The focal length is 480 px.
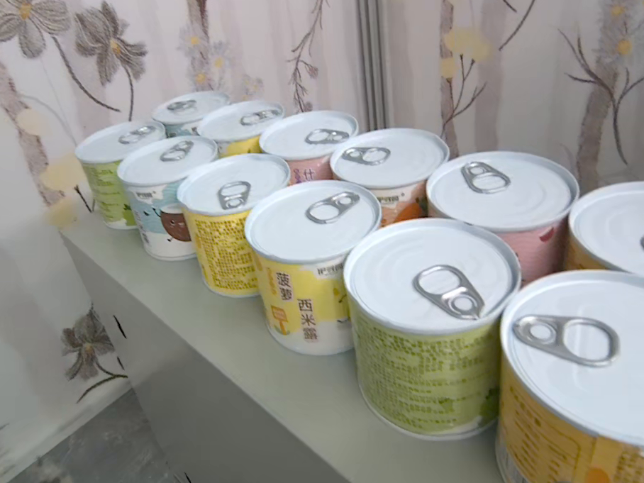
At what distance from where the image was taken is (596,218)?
22.7cm

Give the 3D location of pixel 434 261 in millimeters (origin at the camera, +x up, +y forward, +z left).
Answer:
(-8, 215, -50)

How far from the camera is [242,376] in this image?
0.257m

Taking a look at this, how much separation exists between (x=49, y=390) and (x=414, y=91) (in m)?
0.821

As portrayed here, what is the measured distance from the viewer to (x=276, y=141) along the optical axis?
0.349 m

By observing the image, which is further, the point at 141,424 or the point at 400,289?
the point at 141,424

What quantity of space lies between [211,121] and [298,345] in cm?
22.3

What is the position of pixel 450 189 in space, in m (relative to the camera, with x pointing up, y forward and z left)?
(0.027, 0.263, -0.070)

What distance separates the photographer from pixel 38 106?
58.3 cm

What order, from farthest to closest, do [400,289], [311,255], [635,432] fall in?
1. [311,255]
2. [400,289]
3. [635,432]

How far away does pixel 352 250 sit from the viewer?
22.7 cm

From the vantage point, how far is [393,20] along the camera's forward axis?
0.930 metres

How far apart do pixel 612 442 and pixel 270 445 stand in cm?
16.8

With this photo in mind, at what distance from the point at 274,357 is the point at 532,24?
72.9 centimetres

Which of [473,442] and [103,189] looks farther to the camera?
[103,189]

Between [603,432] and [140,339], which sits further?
[140,339]

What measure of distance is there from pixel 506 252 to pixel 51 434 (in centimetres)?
74.3

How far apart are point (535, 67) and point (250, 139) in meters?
0.625

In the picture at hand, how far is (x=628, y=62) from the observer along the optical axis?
707 mm

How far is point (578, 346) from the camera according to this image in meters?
0.167

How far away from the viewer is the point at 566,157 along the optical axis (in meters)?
0.833

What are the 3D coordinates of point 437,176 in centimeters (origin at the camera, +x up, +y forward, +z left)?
(3.5, 27.3, -6.6)

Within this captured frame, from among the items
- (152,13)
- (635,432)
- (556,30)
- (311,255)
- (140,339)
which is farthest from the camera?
(556,30)
